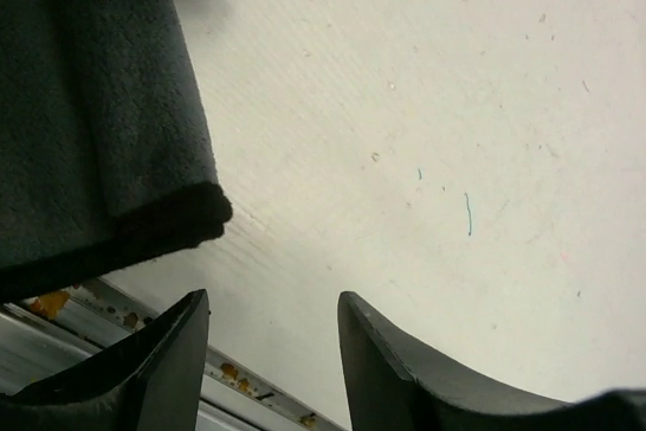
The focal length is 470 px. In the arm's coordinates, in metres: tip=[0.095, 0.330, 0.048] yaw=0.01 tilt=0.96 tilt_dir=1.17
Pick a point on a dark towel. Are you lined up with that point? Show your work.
Dark towel: at (52, 166)
Where the gripper would land if it went straight down: (220, 290)
Error right in the image ≈ -0.063 m
Error up in the image ≈ 0.042 m
Image right, in the arm's axes = (cos(yaw), sin(yaw)) = (cos(0.01), sin(0.01)) = (1.000, 0.010)
Image up, in the arm's axes = (-sin(yaw), cos(yaw)) = (-0.010, 1.000)
Move = error right × image right + error up × image up = -0.063 × (1.000, 0.010) + 0.042 × (-0.010, 1.000) = (-0.063, 0.041) m
New position = tip + move = (0.095, 0.330) + (-0.063, 0.041) = (0.032, 0.371) m
Distance to move = √((-0.063)² + 0.041²) = 0.075 m
Lined up (within 0.02 m)? 0.075 ≥ 0.02, so no
